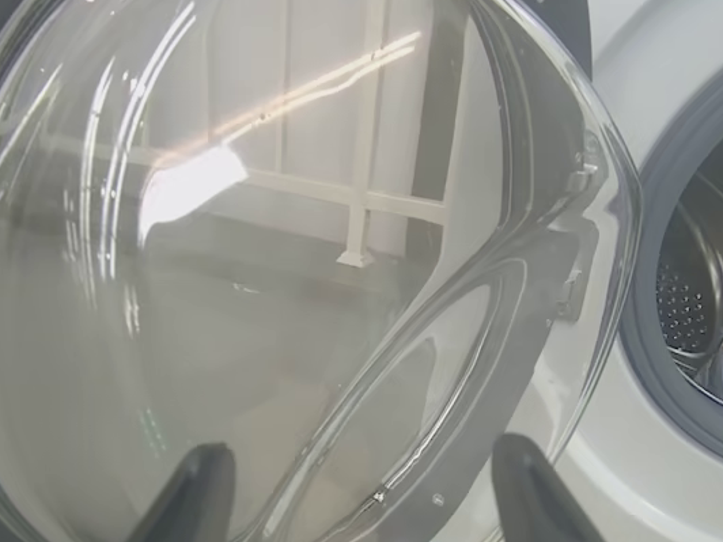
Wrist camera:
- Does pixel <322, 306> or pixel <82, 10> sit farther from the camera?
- pixel <322, 306>
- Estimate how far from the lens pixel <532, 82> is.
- 25.4 cm
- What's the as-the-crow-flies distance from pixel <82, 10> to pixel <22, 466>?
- 12.6 cm
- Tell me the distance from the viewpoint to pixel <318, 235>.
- 21.1 cm
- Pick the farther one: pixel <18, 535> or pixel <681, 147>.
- pixel <681, 147>
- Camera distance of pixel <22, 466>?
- 18.9 cm
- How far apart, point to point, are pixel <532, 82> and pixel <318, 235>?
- 10.7 cm
